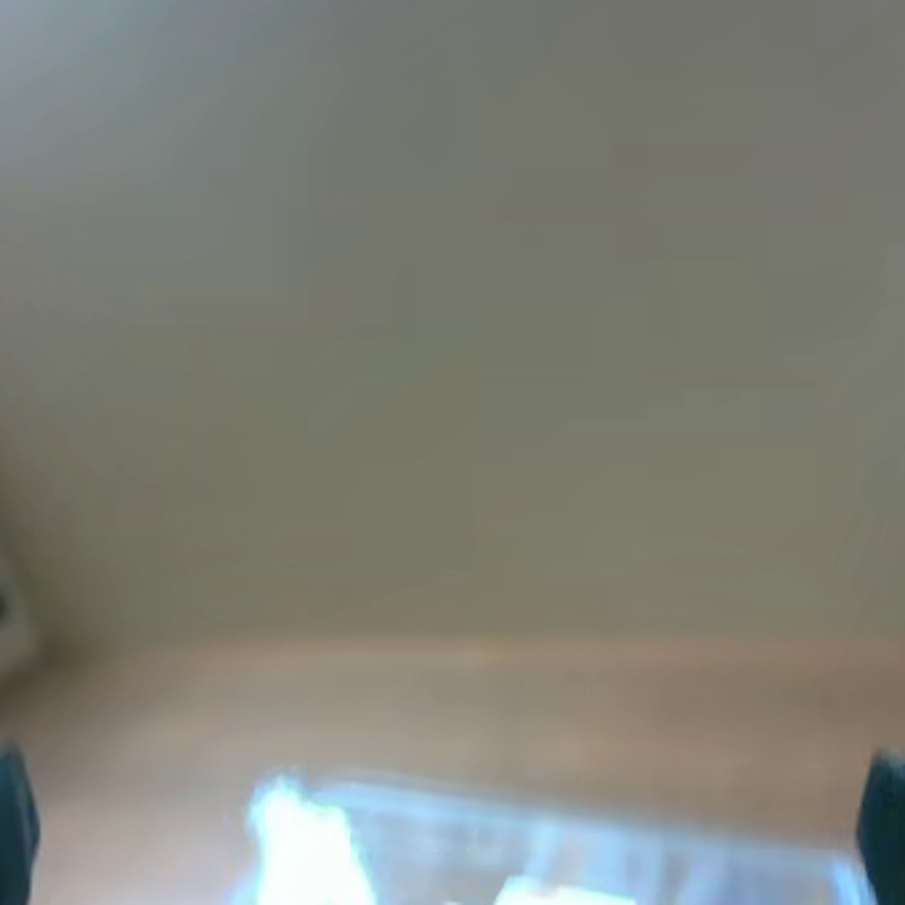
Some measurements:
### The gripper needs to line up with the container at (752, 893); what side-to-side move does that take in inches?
Right 5.9 inches

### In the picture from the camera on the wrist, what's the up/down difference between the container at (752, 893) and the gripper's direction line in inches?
Down 12.7 inches

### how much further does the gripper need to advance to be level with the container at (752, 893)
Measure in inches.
~10.0 inches

